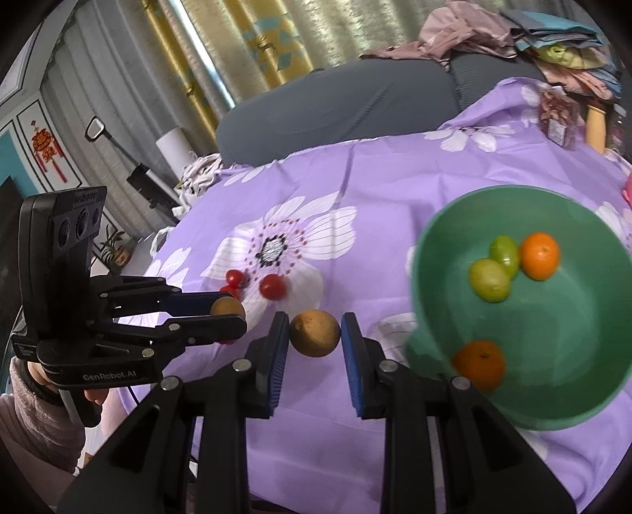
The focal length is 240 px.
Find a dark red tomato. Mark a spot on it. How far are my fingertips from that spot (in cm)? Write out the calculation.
Where the fingertips would meet: at (319, 325), depth ≈ 12.9 cm
Dark red tomato: at (273, 288), depth ≈ 27.5 cm
Forward = object depth − fingertip depth = 27.5 − 12.9 = 14.6 cm
Right of the fingertips ≈ -5.2 cm
Down from the fingertips ≈ -0.3 cm
Total distance = √(forward² + right² + down²) = √(14.6² + (-5.2)² + (-0.3)²) = 15.5 cm
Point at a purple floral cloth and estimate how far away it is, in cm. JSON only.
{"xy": [334, 218], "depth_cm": 30.6}
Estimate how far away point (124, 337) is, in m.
0.10
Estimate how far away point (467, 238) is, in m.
0.20
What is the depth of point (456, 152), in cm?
35.6
